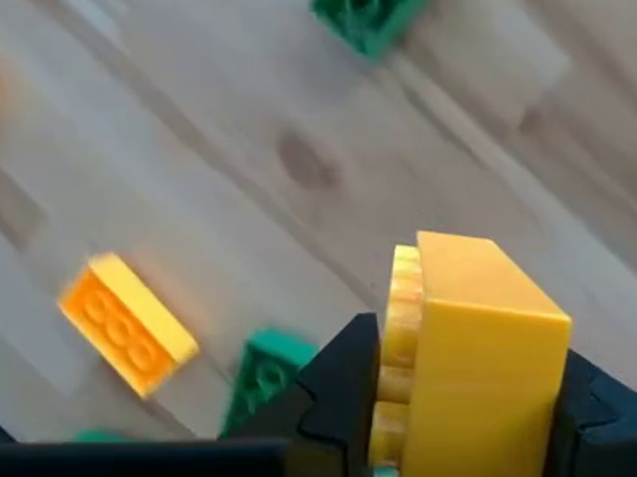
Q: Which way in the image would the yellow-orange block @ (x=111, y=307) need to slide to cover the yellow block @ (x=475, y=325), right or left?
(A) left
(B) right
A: B
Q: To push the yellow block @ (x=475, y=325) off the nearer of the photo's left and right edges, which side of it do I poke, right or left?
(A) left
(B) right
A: A
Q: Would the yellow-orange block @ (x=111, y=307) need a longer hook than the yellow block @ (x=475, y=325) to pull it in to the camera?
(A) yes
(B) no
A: A
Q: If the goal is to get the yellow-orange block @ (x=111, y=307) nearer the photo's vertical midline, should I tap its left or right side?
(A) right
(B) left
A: B
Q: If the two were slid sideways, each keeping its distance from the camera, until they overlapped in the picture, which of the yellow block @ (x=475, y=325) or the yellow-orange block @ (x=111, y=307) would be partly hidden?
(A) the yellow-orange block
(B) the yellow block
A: A
